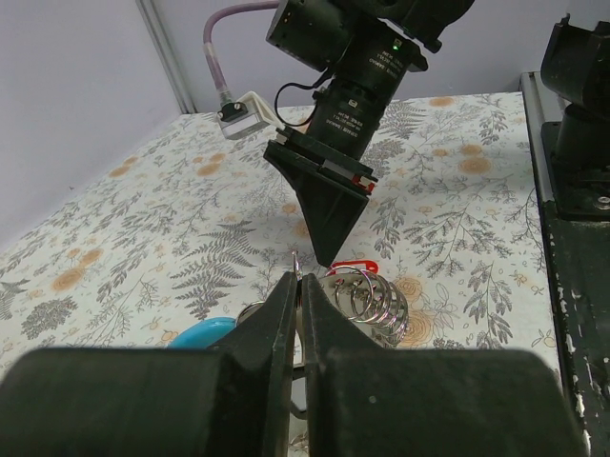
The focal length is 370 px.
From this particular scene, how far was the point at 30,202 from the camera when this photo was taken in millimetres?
608

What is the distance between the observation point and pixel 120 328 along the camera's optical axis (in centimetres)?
37.3

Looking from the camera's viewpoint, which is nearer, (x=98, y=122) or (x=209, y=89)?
(x=98, y=122)

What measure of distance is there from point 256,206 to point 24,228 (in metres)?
0.401

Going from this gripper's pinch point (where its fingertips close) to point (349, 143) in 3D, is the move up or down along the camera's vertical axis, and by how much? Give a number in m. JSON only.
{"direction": "up", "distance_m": 0.095}

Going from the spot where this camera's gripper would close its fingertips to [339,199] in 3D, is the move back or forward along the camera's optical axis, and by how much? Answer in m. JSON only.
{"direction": "forward", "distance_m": 0.181}

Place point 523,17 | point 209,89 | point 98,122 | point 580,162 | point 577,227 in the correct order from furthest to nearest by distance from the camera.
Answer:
1. point 209,89
2. point 98,122
3. point 523,17
4. point 580,162
5. point 577,227

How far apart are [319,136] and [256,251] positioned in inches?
6.43

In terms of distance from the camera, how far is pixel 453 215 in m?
0.400

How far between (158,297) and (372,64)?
0.312 m

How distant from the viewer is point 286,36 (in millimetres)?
280

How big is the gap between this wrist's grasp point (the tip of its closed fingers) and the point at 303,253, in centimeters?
25.4

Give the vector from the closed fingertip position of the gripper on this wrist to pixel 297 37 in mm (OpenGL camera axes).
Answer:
(-3, 167, -131)

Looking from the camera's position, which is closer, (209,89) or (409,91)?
(409,91)

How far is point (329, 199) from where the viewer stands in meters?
0.332

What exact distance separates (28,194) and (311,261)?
51.8 cm

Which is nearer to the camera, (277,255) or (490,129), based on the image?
(277,255)

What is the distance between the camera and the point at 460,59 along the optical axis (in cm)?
65.9

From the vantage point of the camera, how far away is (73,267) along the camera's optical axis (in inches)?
18.79

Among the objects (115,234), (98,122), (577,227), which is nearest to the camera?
(577,227)

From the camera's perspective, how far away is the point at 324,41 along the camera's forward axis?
0.281m

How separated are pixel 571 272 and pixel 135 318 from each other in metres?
0.411

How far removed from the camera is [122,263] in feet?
1.515

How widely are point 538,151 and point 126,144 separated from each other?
2.429 feet

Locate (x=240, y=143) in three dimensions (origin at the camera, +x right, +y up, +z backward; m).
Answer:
(-0.120, 0.162, -0.668)

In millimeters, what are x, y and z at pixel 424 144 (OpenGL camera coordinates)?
(169, 128, -531)

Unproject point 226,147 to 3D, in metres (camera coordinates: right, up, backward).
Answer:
(-0.146, 0.156, -0.670)
